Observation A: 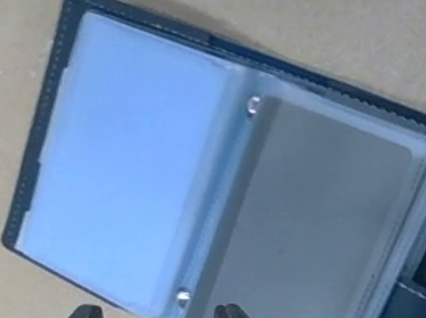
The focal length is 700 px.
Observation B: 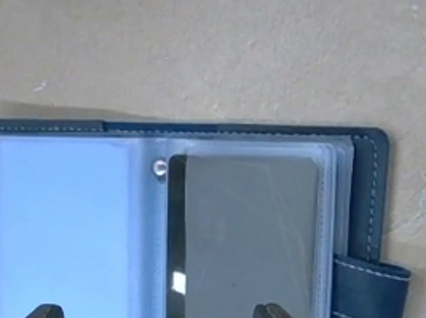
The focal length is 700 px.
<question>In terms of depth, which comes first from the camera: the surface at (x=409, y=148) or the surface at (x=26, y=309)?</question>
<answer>surface at (x=409, y=148)</answer>
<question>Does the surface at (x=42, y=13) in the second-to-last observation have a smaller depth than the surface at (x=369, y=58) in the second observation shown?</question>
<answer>No</answer>
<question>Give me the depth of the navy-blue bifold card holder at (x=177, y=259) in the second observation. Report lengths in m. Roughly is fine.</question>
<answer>0.24</answer>
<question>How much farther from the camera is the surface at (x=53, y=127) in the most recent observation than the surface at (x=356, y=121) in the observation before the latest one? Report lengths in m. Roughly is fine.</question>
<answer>0.06</answer>
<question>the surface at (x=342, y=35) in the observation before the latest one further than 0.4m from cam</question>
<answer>No</answer>
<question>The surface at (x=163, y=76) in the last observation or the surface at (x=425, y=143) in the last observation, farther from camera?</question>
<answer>surface at (x=163, y=76) in the last observation</answer>
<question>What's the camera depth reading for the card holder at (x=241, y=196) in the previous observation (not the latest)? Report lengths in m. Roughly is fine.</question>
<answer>0.22</answer>
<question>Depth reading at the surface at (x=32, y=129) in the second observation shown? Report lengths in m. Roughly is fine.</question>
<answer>0.26</answer>
